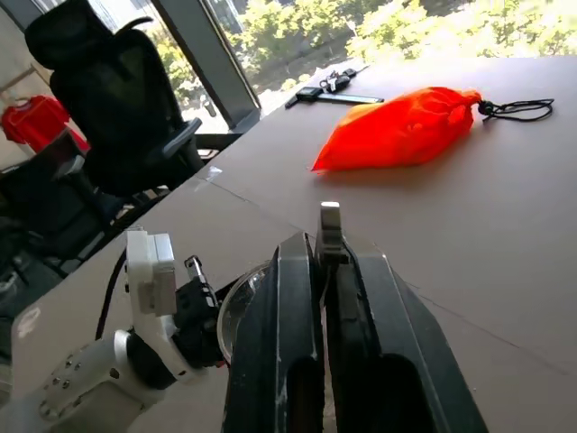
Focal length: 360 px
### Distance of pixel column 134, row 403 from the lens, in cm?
25.4 cm

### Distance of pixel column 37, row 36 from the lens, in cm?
100.1 cm

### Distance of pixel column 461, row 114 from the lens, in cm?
40.5 cm

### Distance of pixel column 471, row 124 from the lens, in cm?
42.0 cm

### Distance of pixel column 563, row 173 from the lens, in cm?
32.4 cm

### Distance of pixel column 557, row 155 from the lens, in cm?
34.1 cm

